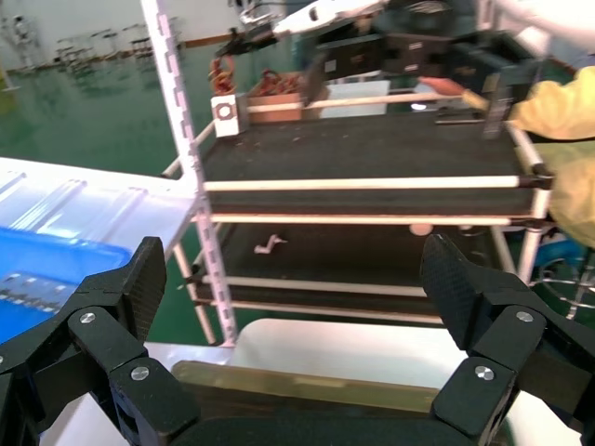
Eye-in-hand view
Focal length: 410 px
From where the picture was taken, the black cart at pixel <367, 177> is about 122 centimeters away.
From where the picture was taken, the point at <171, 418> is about 7 centimeters away.
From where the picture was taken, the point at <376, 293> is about 134 centimeters away.
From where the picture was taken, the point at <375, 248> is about 152 centimeters away.
